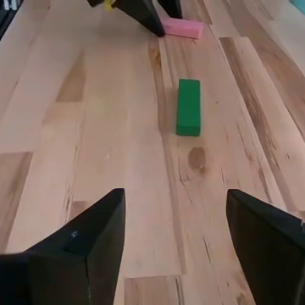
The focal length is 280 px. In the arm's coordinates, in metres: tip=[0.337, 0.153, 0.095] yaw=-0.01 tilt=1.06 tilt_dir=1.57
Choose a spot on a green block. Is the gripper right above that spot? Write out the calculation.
Green block: at (187, 105)
Spot straight below the gripper: (177, 280)
Gap right in the picture ≈ 0.017 m
Gap up in the picture ≈ 0.165 m
Picture right, in the arm's axes = (cos(yaw), sin(yaw)) = (cos(-0.01), sin(-0.01)) = (1.000, -0.010)
Picture up, in the arm's axes = (-sin(yaw), cos(yaw)) = (0.010, 1.000)
Move = gap right × picture right + gap up × picture up = 0.017 × (1.000, -0.010) + 0.165 × (0.010, 1.000) = (0.019, 0.165) m
New position = tip + move = (0.337, 0.153) + (0.019, 0.165) = (0.356, 0.318) m
Length of the move = √(0.019² + 0.165²) = 0.166 m
Lined up (within 0.02 m)? 0.166 ≥ 0.02, so no
